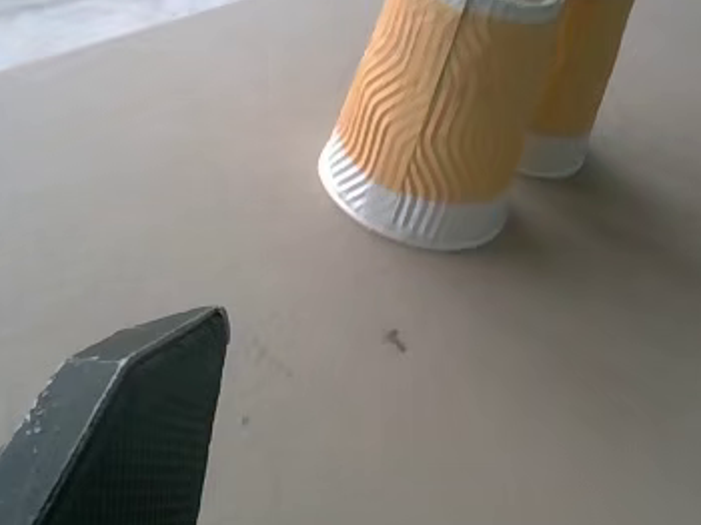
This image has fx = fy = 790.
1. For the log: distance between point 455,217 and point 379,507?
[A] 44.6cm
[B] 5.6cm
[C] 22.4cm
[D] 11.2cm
[D] 11.2cm
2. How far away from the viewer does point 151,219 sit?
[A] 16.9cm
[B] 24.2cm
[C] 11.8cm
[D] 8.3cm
[B] 24.2cm
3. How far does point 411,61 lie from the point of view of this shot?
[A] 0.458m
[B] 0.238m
[B] 0.238m
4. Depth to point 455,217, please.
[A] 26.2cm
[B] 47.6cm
[A] 26.2cm
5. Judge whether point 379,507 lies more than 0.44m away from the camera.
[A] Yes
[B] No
[B] No
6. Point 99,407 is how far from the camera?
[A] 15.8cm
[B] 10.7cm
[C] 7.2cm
[C] 7.2cm
